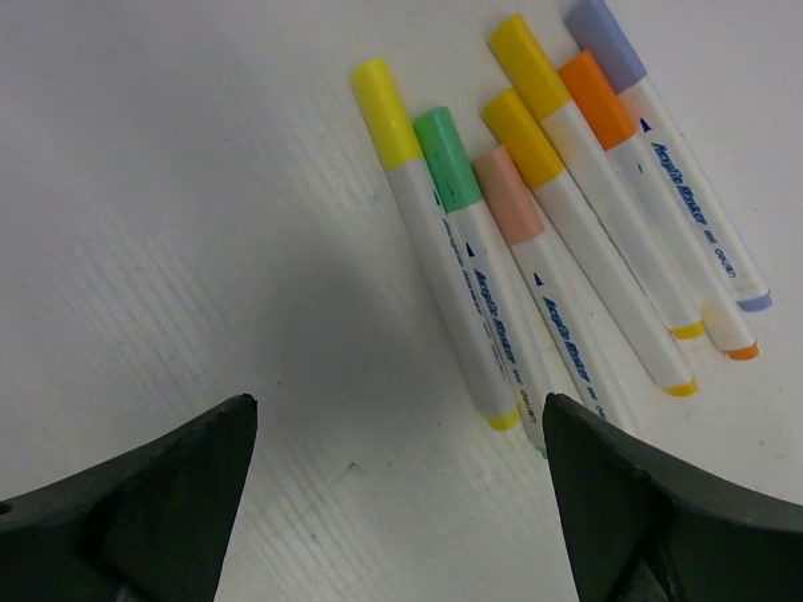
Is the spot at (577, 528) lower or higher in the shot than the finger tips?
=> lower
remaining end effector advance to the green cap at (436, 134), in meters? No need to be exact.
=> 0.07 meters
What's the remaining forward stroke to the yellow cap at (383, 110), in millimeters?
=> 70 millimeters
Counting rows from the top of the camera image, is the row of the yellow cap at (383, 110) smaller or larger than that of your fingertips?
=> smaller
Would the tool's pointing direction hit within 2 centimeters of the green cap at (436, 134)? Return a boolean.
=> false
